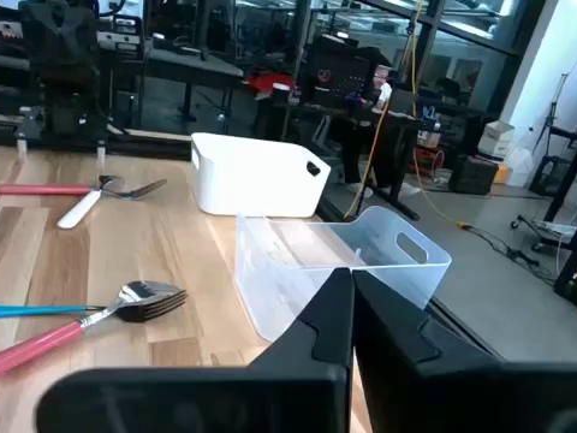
the spot at pixel [475, 257] range from camera: 9 ft
distance from the spot at pixel [453, 276] to the spot at pixel [25, 30]: 8 ft
the spot at pixel [489, 178] depth: 14 ft
nearer of the spot at pixel [453, 276] and the spot at pixel [113, 134]: the spot at pixel [113, 134]
the spot at pixel [259, 25] depth: 11 ft
the spot at pixel [535, 33] depth (from camera): 14 ft
true distance the spot at pixel [259, 25] to the spot at pixel [535, 33]: 11 ft
